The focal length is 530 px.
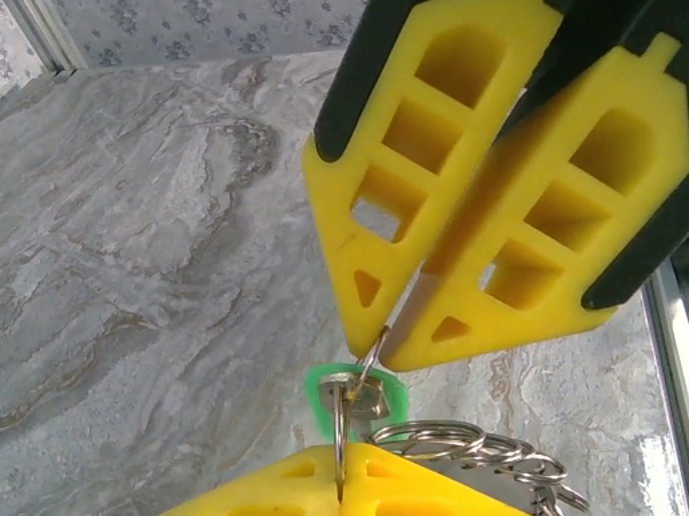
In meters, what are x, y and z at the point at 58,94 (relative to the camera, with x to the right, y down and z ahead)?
(-0.370, -0.212, 0.670)

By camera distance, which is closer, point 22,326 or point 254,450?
point 254,450

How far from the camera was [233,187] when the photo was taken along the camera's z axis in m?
0.472

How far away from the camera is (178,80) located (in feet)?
2.078

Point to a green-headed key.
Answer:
(357, 388)

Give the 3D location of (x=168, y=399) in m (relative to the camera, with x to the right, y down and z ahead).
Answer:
(-0.114, 0.092, 0.333)

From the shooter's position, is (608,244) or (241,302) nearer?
(608,244)

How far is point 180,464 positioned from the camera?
302mm

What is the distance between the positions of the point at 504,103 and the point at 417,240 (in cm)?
2.4

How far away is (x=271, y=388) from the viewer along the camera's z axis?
326 millimetres

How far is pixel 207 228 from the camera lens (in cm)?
44.0

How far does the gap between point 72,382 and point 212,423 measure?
0.384 feet

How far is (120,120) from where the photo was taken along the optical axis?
59.4 centimetres

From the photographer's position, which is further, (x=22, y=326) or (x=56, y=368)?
(x=22, y=326)

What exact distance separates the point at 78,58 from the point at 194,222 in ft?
1.691

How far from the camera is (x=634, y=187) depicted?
0.262 ft

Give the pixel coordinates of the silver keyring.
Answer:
(339, 419)

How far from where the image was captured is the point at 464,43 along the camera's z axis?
0.260 feet

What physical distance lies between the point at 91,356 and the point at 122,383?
4.0cm
